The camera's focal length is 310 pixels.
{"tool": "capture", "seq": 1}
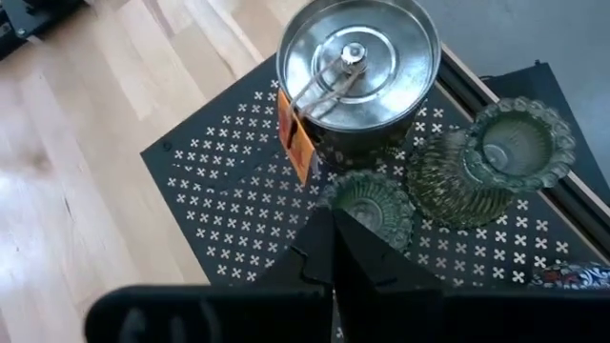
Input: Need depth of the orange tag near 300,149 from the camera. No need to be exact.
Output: 15 cm, roughly.
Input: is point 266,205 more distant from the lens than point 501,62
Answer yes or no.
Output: No.
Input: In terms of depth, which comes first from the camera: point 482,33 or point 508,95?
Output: Point 508,95 is in front.
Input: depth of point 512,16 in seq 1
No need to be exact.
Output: 119 cm or so.
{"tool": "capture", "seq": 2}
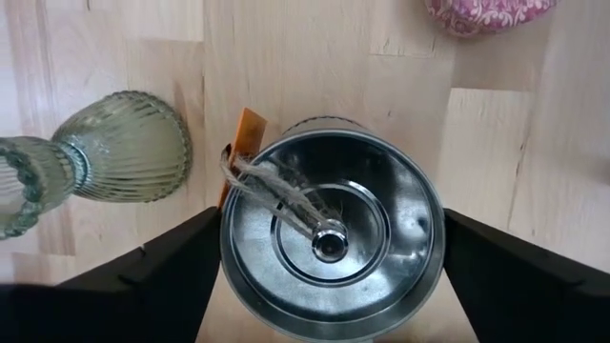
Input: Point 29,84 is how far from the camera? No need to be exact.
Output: Maybe 19 cm.
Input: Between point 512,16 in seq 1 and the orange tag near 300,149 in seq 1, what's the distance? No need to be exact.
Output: Looks like 145 cm.
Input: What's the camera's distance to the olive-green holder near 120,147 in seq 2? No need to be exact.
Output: About 15 cm.
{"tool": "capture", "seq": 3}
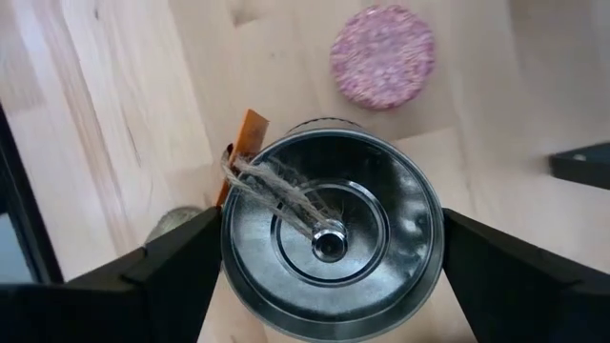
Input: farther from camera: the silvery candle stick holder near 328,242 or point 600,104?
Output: Point 600,104 is deeper.
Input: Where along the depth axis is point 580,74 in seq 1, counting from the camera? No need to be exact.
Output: The depth is 111 cm.
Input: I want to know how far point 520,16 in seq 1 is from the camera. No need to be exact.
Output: I'd say 119 cm.
